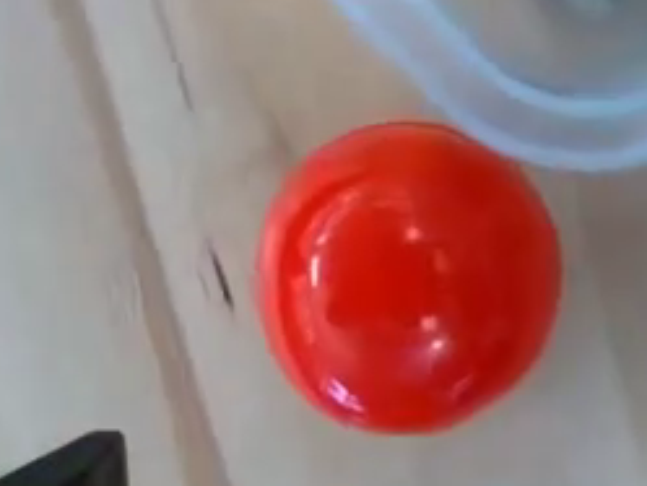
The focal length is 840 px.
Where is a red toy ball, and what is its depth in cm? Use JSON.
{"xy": [409, 279], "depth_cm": 13.4}
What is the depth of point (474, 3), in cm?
16.0
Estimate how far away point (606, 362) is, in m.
0.171
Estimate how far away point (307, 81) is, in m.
0.169
